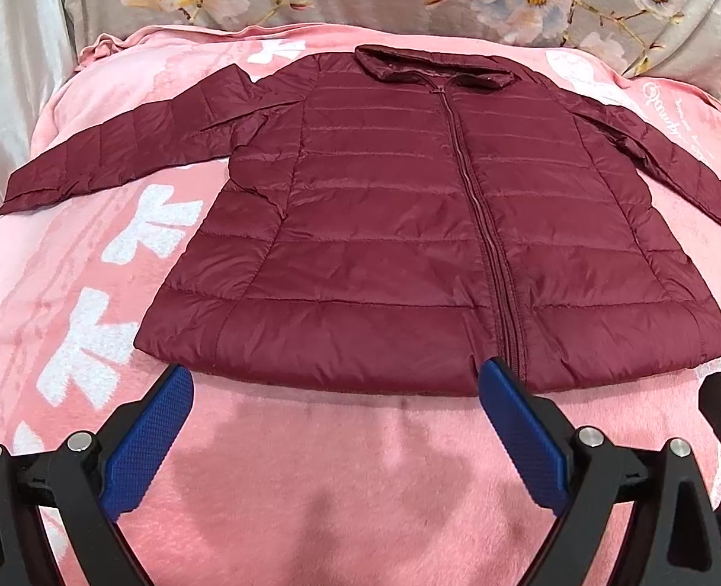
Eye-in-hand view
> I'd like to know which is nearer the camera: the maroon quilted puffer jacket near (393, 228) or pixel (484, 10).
The maroon quilted puffer jacket near (393, 228) and pixel (484, 10) differ in depth, and the closer of them is the maroon quilted puffer jacket near (393, 228).
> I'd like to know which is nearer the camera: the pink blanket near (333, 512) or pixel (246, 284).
The pink blanket near (333, 512) and pixel (246, 284) differ in depth, and the closer of them is the pink blanket near (333, 512).
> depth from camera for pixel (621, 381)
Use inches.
The camera is separated from pixel (621, 381) by 8.3 in.
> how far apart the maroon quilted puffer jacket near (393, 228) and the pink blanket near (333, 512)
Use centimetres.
Measured point to point, the maroon quilted puffer jacket near (393, 228) and the pink blanket near (333, 512) are 21.1 cm apart.
